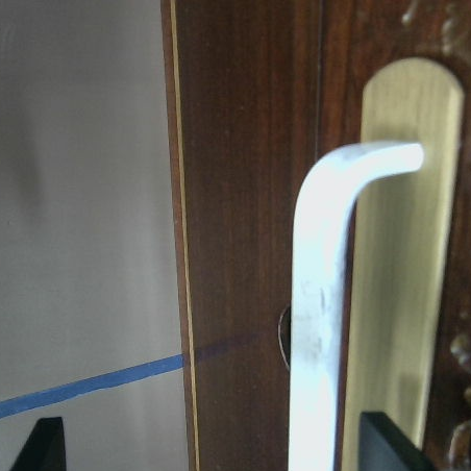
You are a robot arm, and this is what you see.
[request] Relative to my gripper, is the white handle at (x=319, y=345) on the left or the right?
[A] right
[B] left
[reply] [A] right
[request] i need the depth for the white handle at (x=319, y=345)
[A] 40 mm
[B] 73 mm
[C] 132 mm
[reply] [C] 132 mm
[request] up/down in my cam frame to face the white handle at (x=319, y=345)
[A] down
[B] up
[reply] [B] up
